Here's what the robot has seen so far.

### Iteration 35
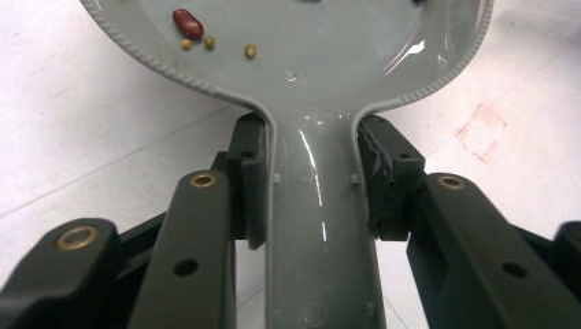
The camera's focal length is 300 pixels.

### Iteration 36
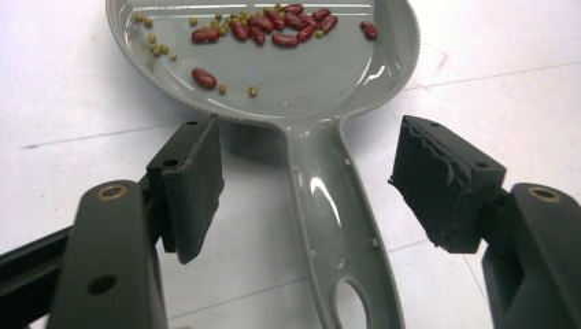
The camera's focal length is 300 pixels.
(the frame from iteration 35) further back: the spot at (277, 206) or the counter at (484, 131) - The counter at (484, 131)
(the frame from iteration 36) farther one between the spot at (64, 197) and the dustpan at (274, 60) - The dustpan at (274, 60)
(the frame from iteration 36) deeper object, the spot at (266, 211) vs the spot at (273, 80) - The spot at (273, 80)
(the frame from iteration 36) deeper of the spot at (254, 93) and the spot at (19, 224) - The spot at (254, 93)
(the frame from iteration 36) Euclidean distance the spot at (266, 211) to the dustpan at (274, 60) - 0.099 m
